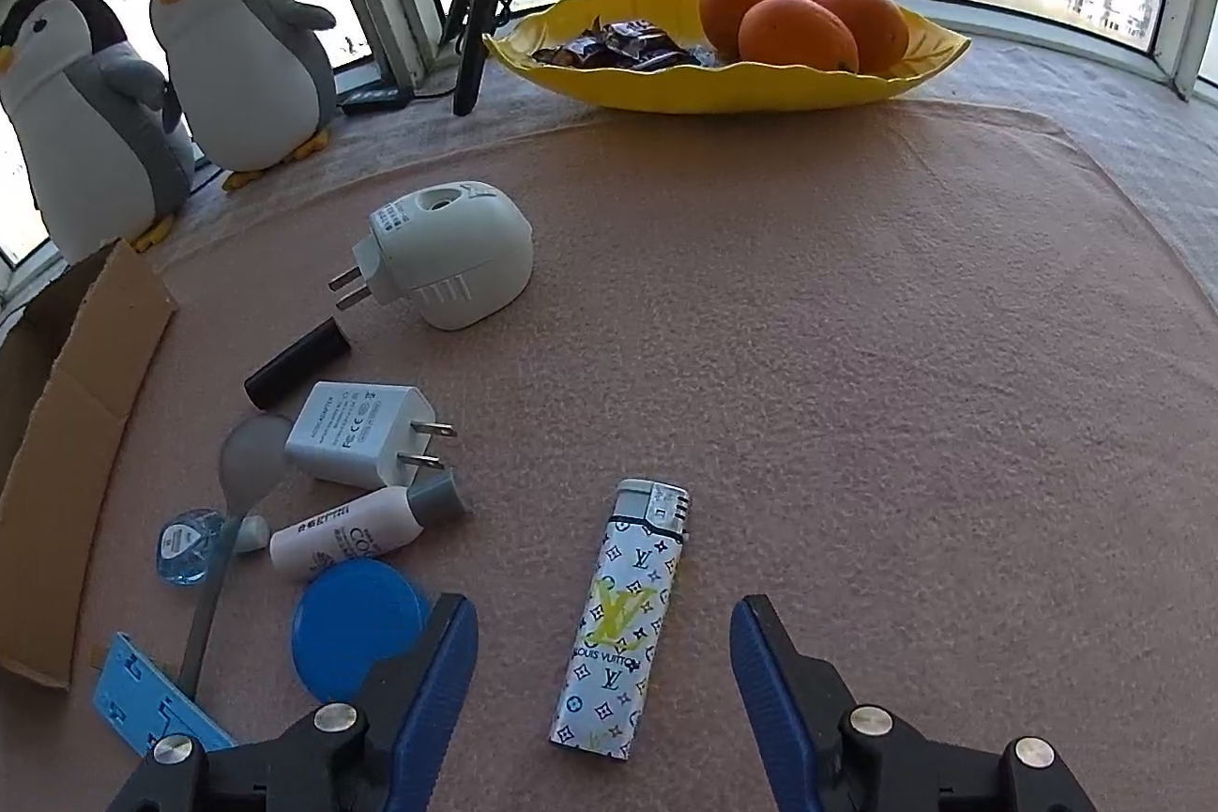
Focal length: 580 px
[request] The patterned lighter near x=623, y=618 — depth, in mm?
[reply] 156 mm
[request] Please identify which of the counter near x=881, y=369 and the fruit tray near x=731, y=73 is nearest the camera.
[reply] the counter
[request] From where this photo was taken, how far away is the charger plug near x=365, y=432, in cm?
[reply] 18.7 cm
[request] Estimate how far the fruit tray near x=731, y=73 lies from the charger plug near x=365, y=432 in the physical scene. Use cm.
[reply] 22.9 cm
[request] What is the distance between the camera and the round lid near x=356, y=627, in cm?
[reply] 16.2 cm
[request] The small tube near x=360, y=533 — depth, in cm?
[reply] 17.4 cm
